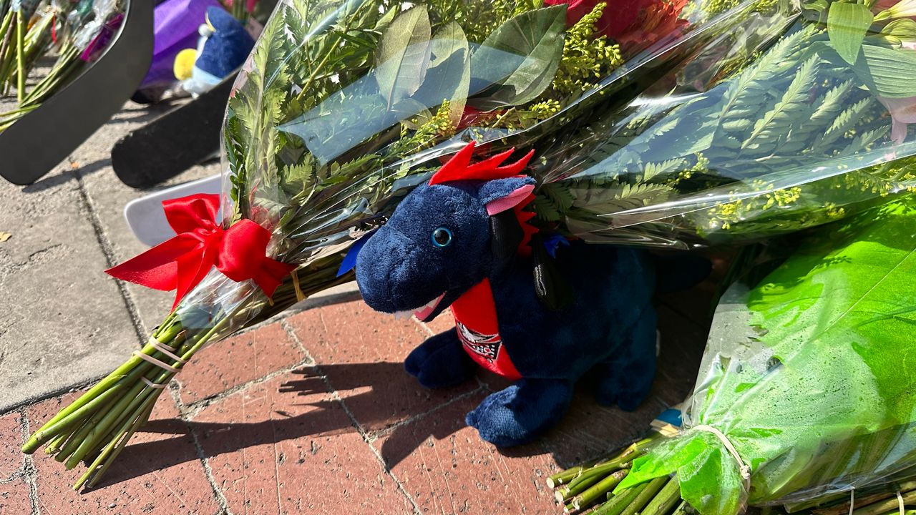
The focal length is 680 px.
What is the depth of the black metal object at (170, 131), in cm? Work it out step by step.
Opposite edges: (110, 152), (233, 82)
Real span ≈ 15.1 cm
Span in the image = √((233 − 110)² + (152 − 82)²) = 142 px
Distance = focal length × real span ÷ span in the image = 680 × 15.1 ÷ 142 = 72.3 cm
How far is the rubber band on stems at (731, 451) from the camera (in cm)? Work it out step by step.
Opposite edges: (693, 426), (749, 491)
Real span ≈ 5.0 cm
Span in the image = √((749 − 693)² + (491 − 426)²) = 86 px
Distance = focal length × real span ÷ span in the image = 680 × 5.0 ÷ 86 = 39.5 cm
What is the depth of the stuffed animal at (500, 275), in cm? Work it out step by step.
Opposite edges: (404, 198), (637, 406)
Real span ≈ 21.2 cm
Span in the image = √((637 − 404)² + (406 − 198)²) = 312 px
Distance = focal length × real span ÷ span in the image = 680 × 21.2 ÷ 312 = 46.2 cm
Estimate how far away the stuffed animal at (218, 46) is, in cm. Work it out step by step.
Opposite edges: (237, 18), (188, 93)
Real span ≈ 10.4 cm
Span in the image = √((237 − 188)² + (93 − 18)²) = 90 px
Distance = focal length × real span ÷ span in the image = 680 × 10.4 ÷ 90 = 78.6 cm
